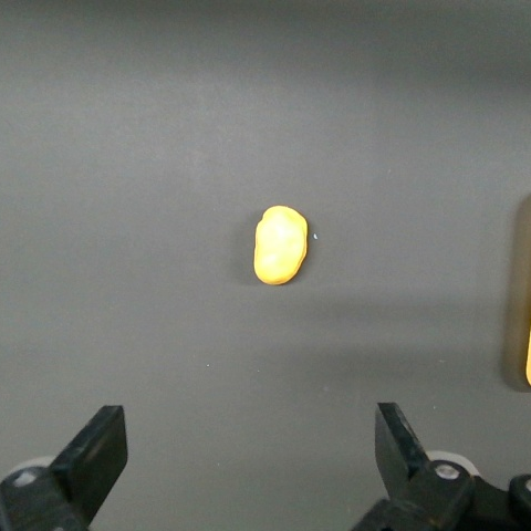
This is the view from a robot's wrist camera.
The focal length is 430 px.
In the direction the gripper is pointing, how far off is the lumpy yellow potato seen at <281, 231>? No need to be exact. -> 33 centimetres
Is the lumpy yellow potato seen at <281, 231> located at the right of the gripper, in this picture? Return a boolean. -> true
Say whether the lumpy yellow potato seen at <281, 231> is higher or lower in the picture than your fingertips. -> higher
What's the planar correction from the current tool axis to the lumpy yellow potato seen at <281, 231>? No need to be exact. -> right 1 centimetre / up 8 centimetres
